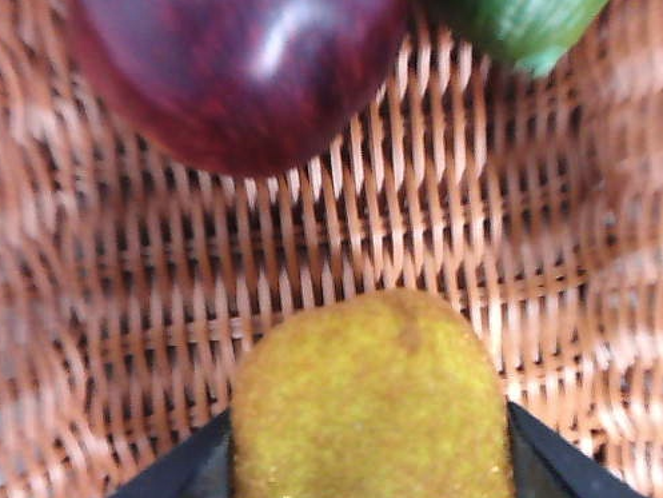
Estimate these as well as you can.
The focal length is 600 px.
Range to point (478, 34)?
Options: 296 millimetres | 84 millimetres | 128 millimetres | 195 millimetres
128 millimetres
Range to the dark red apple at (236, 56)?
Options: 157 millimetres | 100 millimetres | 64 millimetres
100 millimetres
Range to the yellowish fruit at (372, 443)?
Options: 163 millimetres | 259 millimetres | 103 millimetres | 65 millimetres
103 millimetres
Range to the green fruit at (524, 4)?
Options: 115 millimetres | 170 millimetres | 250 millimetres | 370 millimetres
115 millimetres
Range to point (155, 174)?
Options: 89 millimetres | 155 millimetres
155 millimetres
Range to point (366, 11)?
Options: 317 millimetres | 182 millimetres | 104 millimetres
104 millimetres
